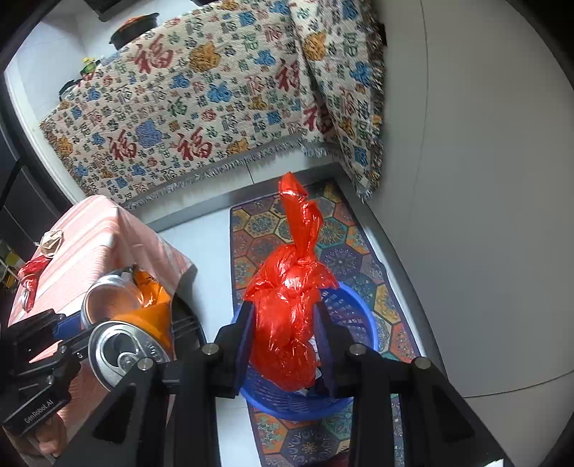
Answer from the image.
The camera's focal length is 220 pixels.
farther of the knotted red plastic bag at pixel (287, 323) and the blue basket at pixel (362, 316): the blue basket
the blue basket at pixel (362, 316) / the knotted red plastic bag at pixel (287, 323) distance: 0.285 m
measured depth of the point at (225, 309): 0.673 m
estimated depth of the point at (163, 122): 0.547 m
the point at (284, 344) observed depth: 0.104 m
